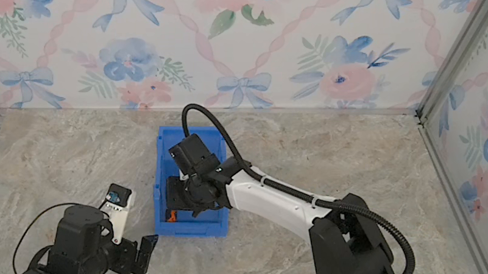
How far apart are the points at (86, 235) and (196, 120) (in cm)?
63.5
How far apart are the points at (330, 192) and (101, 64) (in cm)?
64.1
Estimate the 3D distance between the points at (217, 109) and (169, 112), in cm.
13.3
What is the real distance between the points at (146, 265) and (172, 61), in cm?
57.0
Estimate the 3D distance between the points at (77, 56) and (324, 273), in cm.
79.7
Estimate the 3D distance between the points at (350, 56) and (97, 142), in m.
0.67
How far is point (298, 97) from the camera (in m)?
1.24
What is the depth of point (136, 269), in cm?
76.9
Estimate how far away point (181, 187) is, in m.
0.90
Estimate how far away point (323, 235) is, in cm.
57.9
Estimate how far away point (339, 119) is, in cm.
121.3
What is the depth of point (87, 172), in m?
1.10
